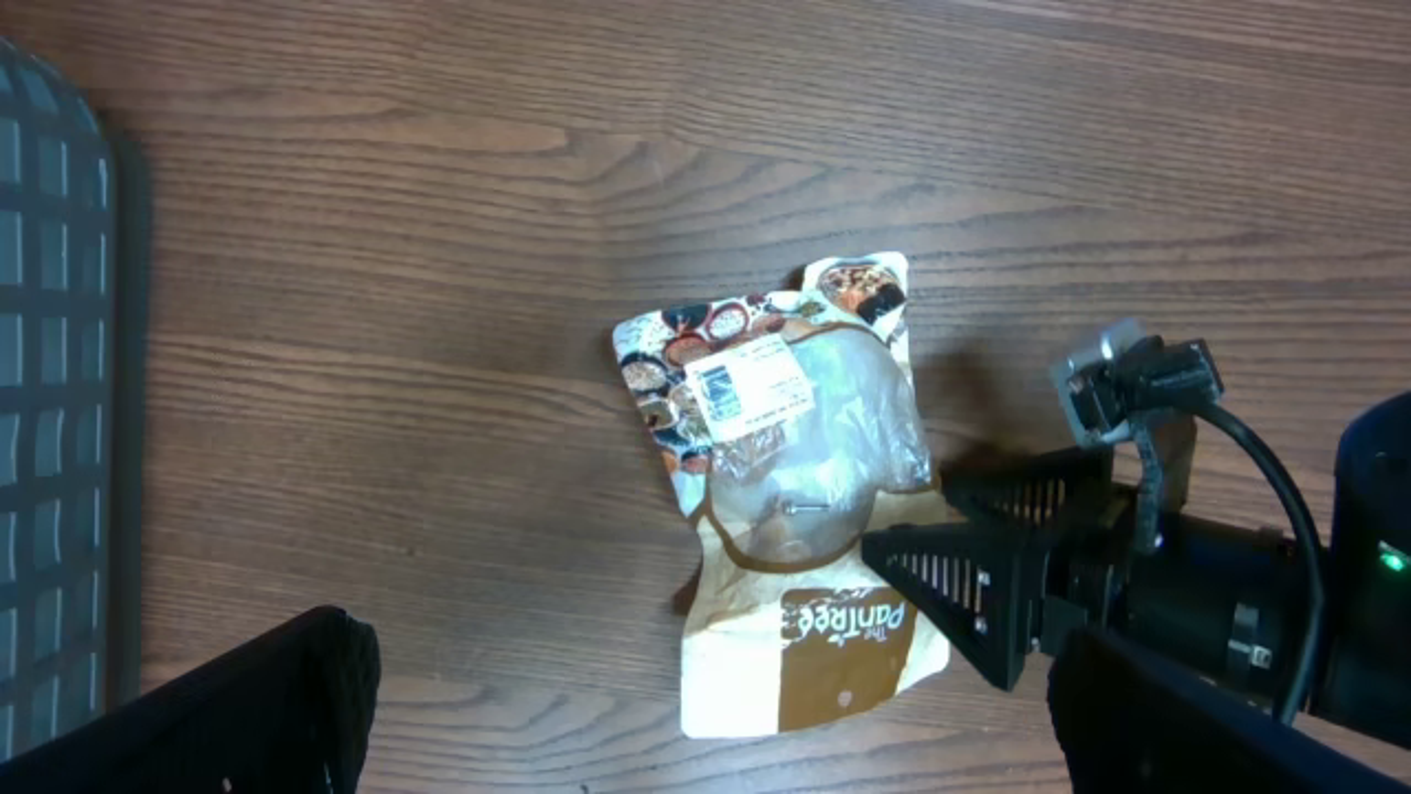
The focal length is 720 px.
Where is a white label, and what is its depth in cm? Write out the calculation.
Position in the image: (746, 387)
Edges: (698, 407), (801, 368)
Span in the image = sqrt((801 - 698)^2 + (407 - 368)^2) = 110 px
True span ≈ 4.9 cm
Depth = focal length * true span / span in the image = 720 * 4.9 / 110 = 32.1 cm
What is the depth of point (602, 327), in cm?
36.1
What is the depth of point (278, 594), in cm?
36.2
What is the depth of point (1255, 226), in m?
0.374
